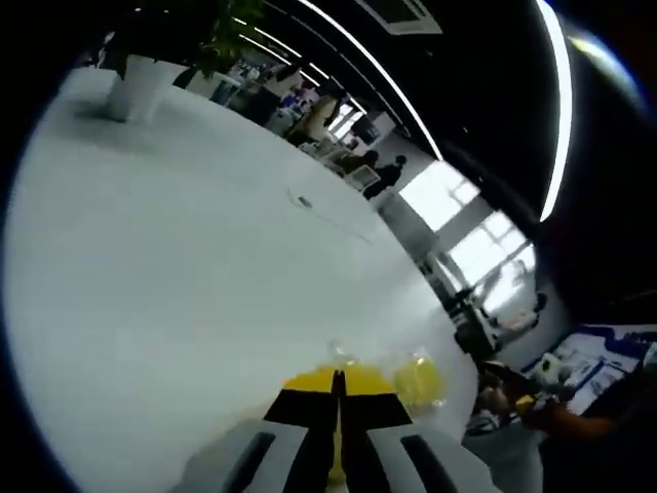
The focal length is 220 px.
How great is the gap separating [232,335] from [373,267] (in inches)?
15.37

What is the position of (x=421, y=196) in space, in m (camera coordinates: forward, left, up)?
(4.791, -1.973, 1.670)

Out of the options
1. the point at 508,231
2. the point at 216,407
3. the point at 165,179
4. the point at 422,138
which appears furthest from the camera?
the point at 422,138

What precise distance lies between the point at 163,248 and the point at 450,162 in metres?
5.735

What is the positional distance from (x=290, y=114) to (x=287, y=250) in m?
2.943

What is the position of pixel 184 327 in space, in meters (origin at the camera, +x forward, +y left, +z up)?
(0.130, 0.118, -0.046)

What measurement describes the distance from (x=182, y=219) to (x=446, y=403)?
0.524m

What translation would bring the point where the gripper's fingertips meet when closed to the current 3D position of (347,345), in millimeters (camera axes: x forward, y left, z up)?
(136, -13, -49)

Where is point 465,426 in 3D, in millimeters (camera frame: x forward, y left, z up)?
(322, -281, -357)

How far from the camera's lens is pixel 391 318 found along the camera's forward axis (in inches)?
15.75

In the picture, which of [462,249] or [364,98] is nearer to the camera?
[462,249]

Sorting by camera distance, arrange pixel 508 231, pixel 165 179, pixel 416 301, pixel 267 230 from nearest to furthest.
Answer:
pixel 165 179 < pixel 267 230 < pixel 416 301 < pixel 508 231

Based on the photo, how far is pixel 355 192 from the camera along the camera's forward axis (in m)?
1.076

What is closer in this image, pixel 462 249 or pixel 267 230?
pixel 267 230

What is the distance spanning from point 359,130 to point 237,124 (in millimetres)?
3131

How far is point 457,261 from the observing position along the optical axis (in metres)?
4.045

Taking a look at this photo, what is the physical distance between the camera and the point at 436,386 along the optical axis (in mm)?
270

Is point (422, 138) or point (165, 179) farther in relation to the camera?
point (422, 138)

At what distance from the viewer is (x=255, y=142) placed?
50.1 cm

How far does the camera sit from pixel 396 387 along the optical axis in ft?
0.871

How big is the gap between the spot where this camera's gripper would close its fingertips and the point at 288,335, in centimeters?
9.7

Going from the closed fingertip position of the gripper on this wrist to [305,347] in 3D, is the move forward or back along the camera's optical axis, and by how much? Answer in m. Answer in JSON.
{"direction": "forward", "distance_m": 0.086}

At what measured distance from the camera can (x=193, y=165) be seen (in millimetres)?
246

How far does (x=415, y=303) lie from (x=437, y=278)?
67.80 inches

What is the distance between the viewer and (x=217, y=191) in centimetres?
25.8

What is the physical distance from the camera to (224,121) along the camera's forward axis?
44.8 centimetres

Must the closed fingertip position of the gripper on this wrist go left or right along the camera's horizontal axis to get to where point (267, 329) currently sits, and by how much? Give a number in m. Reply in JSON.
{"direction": "left", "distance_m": 0.065}
